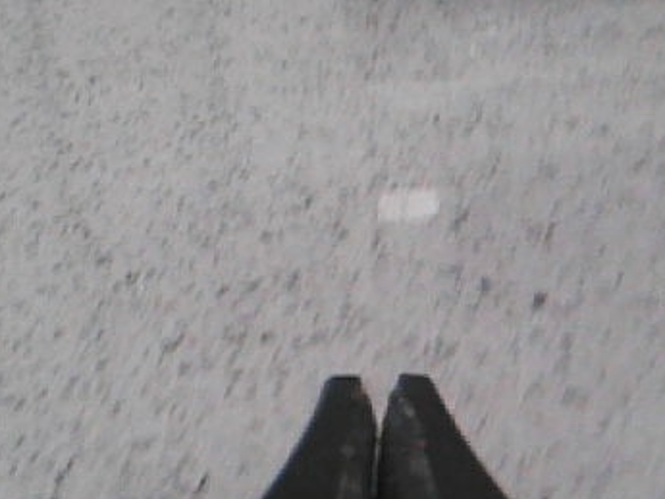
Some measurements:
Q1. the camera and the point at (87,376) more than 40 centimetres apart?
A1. no

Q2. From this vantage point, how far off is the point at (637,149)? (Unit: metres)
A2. About 0.243 metres from the camera.

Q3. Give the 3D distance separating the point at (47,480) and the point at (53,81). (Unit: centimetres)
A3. It comes to 15.8 centimetres.

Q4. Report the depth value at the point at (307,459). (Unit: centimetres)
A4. About 9.2 centimetres.

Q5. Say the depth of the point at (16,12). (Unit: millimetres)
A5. Close to 345 millimetres.

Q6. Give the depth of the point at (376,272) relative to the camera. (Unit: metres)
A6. 0.214 metres, roughly.

